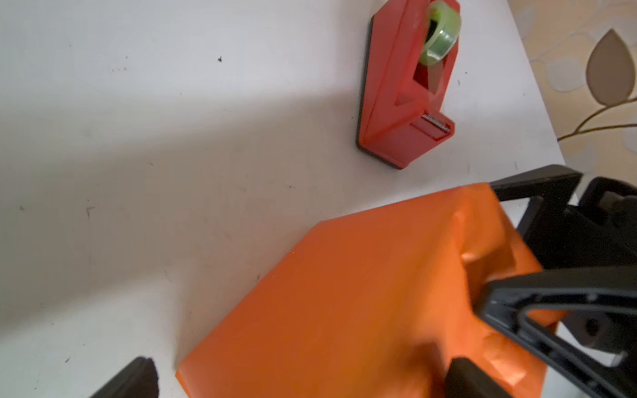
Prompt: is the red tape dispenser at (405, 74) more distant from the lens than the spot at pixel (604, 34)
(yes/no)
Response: no

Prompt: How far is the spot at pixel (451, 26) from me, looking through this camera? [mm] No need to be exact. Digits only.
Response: 261

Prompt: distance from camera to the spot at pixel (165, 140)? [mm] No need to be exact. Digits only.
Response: 193

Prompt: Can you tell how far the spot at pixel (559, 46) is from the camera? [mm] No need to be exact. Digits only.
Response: 568

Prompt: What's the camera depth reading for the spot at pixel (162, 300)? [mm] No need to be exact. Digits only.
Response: 174

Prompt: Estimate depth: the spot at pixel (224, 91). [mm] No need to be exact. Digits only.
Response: 223

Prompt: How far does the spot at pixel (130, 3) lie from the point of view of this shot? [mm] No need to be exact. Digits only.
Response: 200

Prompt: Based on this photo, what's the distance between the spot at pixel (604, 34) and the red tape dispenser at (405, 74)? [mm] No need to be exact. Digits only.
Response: 502

